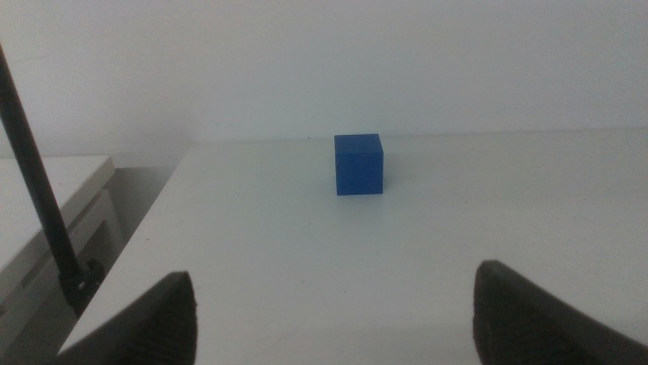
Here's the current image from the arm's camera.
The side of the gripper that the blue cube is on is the right.
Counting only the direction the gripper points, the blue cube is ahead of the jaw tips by 37.3 cm.
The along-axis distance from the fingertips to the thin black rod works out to 31.7 cm.
